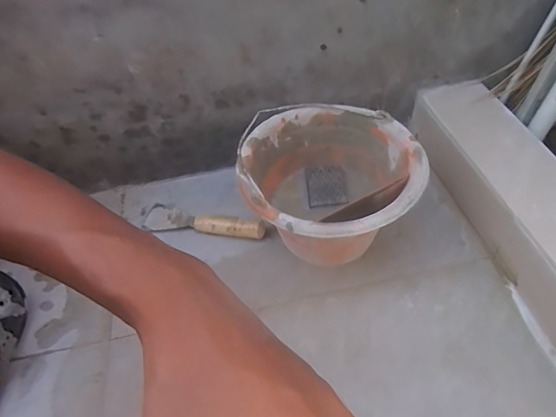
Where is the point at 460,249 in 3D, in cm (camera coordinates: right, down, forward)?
(28.7, 6.4, 62.3)

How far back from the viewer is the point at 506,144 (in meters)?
0.641

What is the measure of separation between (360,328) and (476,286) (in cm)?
18.5

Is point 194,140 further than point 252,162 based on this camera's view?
Yes

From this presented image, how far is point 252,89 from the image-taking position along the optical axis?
2.240ft

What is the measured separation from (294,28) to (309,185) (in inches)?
9.75

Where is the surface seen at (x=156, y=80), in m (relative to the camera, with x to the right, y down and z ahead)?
(-0.195, -0.207, 0.638)

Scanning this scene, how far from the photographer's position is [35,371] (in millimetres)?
550

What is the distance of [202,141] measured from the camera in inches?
28.65

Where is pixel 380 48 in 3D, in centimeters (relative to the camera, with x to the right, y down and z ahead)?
(17.2, -26.9, 66.6)

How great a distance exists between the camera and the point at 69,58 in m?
0.576

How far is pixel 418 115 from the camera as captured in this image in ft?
2.577

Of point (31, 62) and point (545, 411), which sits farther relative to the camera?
point (31, 62)

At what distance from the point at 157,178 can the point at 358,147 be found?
389mm

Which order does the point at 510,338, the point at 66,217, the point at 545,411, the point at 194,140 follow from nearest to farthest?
the point at 66,217, the point at 545,411, the point at 510,338, the point at 194,140

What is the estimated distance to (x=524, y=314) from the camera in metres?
0.555

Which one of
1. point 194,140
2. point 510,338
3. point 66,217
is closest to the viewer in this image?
point 66,217

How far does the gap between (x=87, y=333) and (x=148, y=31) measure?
45.0 cm

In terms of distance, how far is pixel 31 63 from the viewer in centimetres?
56.6

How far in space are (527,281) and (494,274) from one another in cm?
5.0

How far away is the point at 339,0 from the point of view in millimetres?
601

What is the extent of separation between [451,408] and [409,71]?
0.537 metres

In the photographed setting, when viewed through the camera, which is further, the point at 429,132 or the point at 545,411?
the point at 429,132
